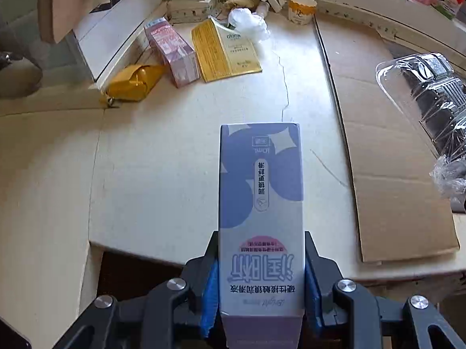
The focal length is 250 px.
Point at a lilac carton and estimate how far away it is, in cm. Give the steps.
Position in the image: (261, 242)
Endpoints: (219, 241), (303, 239)
Apparent size = √((303 − 219)² + (241 − 239)²) = 84 px
Actual size ≈ 3.5 cm
Depth = focal length × actual size ÷ apparent size = 250 × 3.5 ÷ 84 = 10.4 cm
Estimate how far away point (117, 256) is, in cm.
26.8
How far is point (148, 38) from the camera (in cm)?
30.9
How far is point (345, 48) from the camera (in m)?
0.39
